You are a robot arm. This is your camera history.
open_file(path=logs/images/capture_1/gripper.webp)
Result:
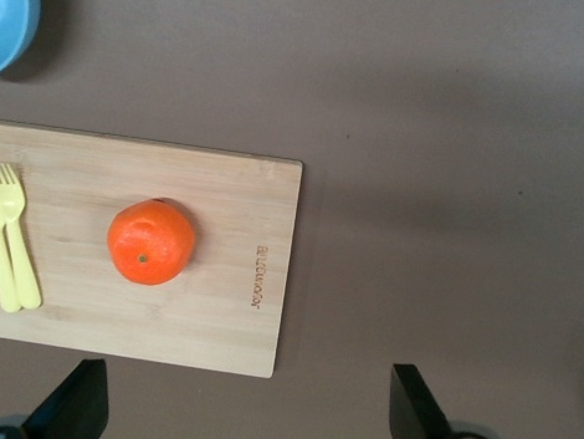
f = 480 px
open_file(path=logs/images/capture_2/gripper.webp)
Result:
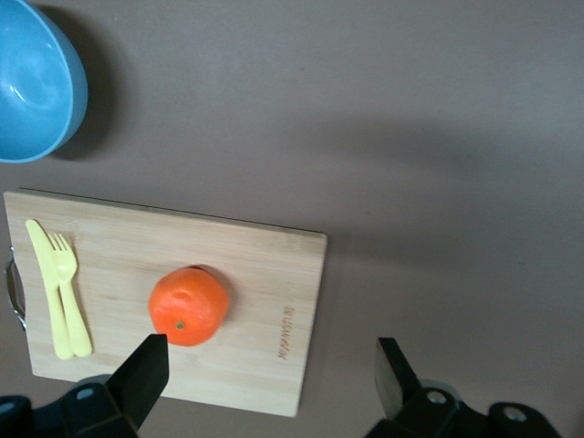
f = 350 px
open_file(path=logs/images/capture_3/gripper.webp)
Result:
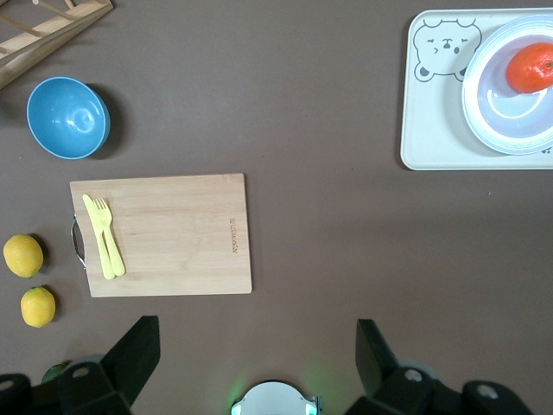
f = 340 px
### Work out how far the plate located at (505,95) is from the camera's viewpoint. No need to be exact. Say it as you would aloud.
fifty-nine centimetres

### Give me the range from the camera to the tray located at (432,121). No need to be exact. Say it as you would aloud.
sixty centimetres

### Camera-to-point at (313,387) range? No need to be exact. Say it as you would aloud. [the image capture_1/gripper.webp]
fifty-four centimetres

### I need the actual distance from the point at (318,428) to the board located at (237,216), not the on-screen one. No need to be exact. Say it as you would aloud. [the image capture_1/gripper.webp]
twenty-eight centimetres

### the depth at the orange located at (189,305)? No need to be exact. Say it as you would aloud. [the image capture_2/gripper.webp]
thirty-three centimetres

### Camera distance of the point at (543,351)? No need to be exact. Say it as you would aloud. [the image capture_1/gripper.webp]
fifty-one centimetres

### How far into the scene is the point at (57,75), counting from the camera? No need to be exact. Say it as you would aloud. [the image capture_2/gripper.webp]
thirty-one centimetres

